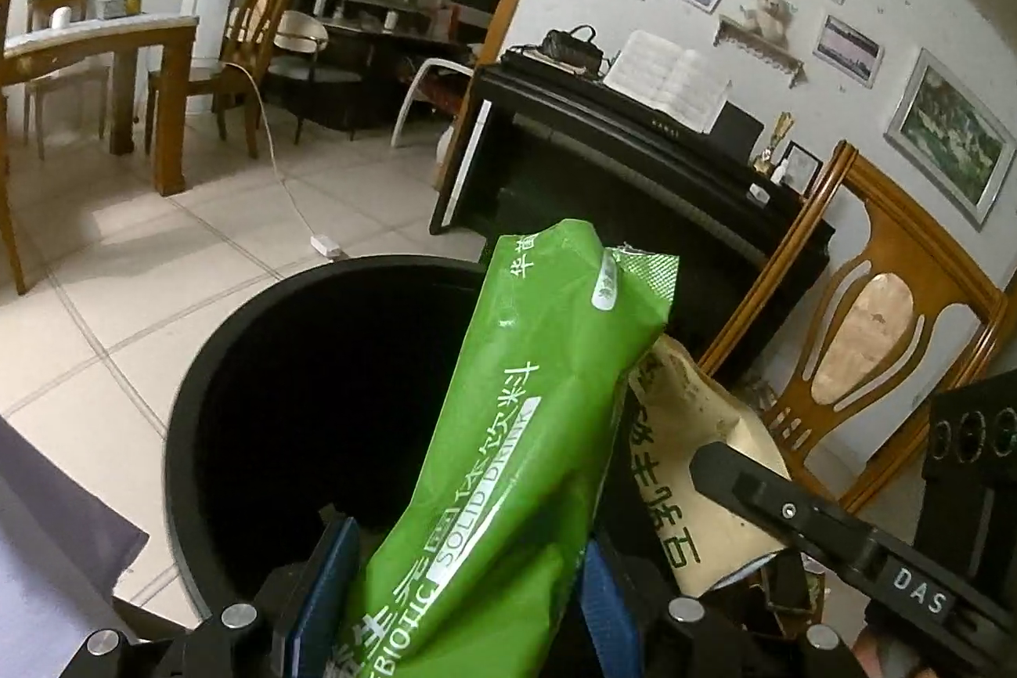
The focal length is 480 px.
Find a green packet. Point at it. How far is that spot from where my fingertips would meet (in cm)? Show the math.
Where the fingertips would meet: pixel (461, 528), depth ≈ 13.1 cm
Green packet: pixel (454, 612), depth ≈ 8.4 cm
Forward = object depth - fingertip depth = 8.4 - 13.1 = -4.7 cm
Right of the fingertips ≈ -0.1 cm
Down from the fingertips ≈ 0.4 cm
Total distance = √(forward² + right² + down²) = √((-4.7)² + (-0.1)² + 0.4²) = 4.7 cm
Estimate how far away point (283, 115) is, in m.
2.645
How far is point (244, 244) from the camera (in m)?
1.517
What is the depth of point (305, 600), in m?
0.075
